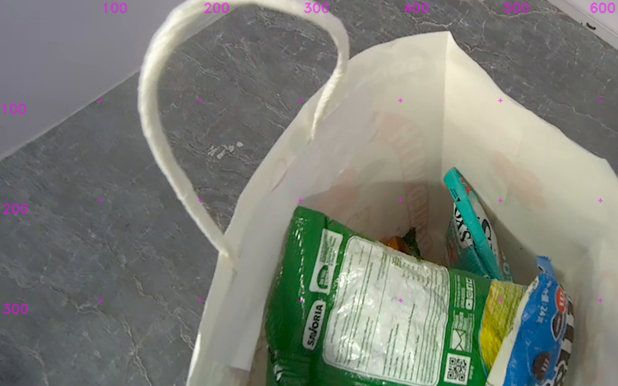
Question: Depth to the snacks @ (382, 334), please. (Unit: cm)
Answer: 21.1 centimeters

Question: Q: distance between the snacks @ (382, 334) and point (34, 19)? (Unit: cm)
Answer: 52.2 centimeters

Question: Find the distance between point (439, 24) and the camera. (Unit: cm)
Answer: 53.0 centimeters

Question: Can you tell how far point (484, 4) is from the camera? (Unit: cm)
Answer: 52.7 centimeters

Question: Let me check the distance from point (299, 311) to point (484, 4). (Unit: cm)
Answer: 47.6 centimeters

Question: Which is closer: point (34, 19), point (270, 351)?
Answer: point (270, 351)

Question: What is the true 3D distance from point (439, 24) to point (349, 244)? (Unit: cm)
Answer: 40.7 centimeters

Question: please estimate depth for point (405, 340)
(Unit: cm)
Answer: 21.0 centimeters

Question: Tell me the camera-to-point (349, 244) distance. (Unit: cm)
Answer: 22.2 centimeters

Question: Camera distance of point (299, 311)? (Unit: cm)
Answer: 22.2 centimeters

